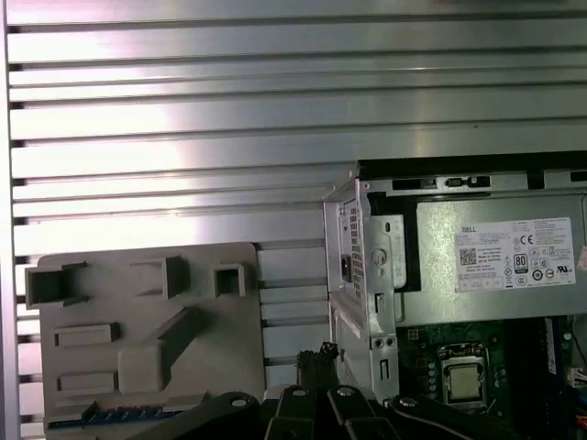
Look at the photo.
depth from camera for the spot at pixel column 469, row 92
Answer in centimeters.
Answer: about 39.1 centimeters
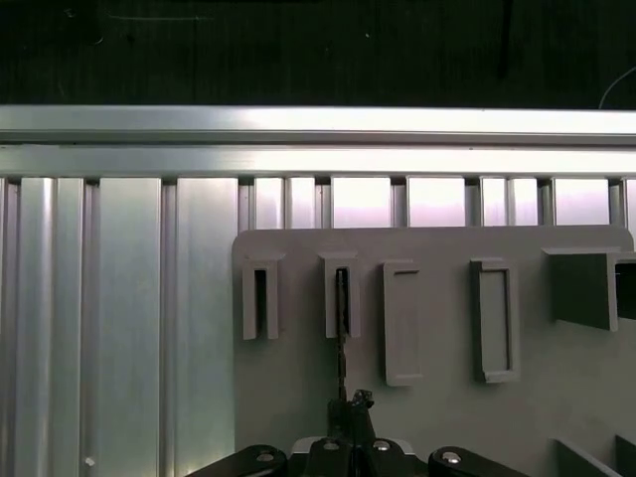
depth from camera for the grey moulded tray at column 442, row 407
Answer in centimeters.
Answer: about 19.6 centimeters
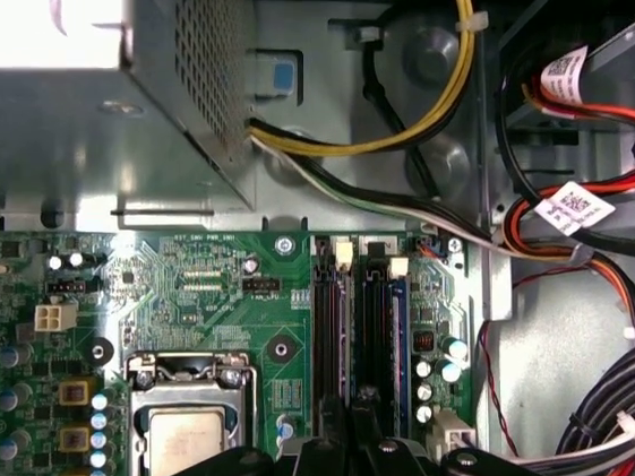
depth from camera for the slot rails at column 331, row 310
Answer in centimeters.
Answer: about 18.5 centimeters
